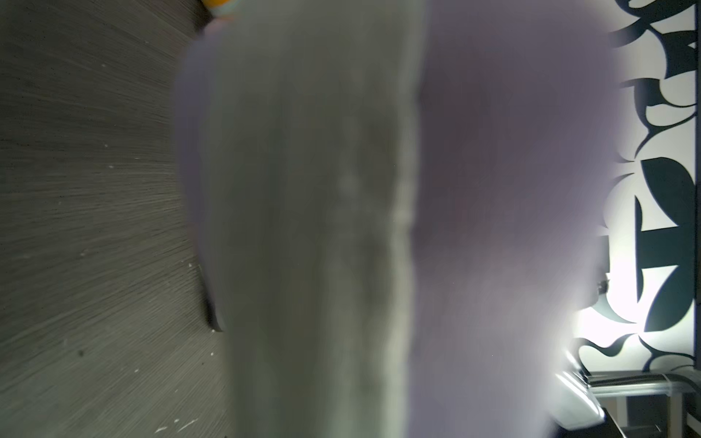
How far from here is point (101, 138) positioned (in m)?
0.175

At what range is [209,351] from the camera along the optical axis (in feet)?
0.799

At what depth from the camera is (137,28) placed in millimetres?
215

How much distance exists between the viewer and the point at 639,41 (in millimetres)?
593

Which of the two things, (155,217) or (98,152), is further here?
(155,217)

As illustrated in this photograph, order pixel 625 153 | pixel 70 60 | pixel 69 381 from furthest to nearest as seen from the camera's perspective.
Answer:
1. pixel 625 153
2. pixel 70 60
3. pixel 69 381

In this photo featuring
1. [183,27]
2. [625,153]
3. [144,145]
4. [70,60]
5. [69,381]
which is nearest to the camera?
[69,381]

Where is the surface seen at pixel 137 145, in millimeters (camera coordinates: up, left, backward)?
(50, 180, -200)

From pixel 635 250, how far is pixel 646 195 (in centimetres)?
13.5

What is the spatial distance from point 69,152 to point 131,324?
11.5 centimetres

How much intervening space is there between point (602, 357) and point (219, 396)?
94.3 cm

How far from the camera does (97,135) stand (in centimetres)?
17.3

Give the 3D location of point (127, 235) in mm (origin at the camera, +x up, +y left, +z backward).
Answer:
(-17, 172, -183)

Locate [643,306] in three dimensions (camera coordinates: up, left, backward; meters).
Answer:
(-0.239, -0.758, -0.648)

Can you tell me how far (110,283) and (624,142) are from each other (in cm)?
98.1

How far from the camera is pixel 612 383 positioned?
67.3 cm

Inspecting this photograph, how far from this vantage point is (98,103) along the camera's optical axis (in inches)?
6.94

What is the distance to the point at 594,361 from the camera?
0.681 m

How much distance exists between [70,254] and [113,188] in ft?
0.163

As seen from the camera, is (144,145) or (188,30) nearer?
(144,145)

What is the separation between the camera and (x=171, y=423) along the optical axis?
19.6 centimetres

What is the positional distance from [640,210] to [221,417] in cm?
96.3

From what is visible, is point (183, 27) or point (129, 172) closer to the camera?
point (129, 172)
